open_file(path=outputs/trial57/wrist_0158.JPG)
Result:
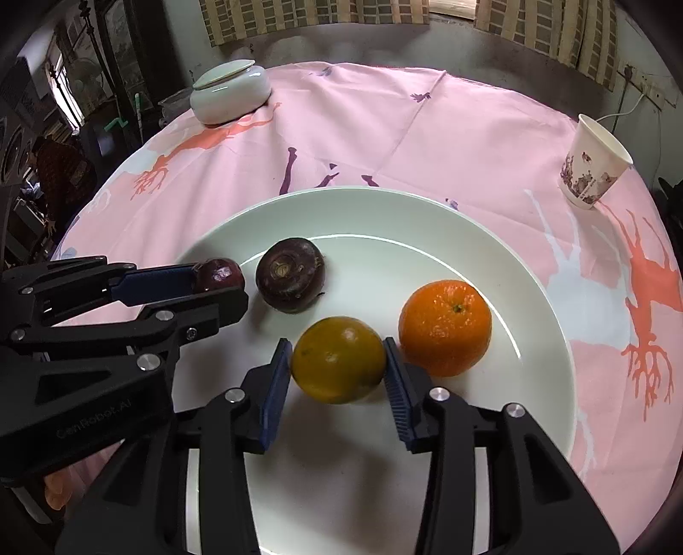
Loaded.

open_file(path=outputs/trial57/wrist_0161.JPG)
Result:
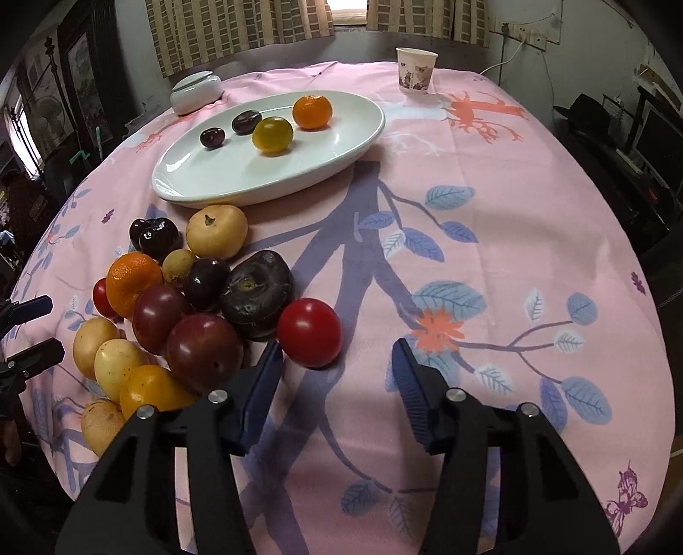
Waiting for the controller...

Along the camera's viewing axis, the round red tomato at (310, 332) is 4.4 inches out.
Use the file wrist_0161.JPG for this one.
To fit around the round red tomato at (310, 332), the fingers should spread 1.3 inches.
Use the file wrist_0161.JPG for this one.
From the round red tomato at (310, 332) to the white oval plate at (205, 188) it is 7.8 inches.
